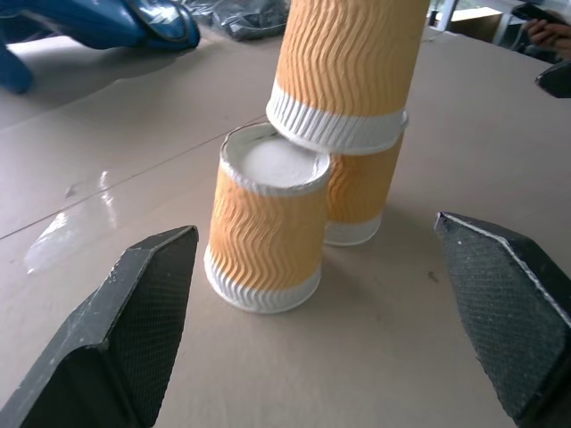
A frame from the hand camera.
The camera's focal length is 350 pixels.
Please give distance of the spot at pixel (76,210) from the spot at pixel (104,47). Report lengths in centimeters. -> My estimate is 27.5 cm.
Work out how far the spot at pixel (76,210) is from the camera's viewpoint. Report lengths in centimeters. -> The spot at pixel (76,210) sits about 25.3 cm away.
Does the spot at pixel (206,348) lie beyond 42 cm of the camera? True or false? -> False
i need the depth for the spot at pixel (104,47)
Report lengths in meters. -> About 0.425 m from the camera.
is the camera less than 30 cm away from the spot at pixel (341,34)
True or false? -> True
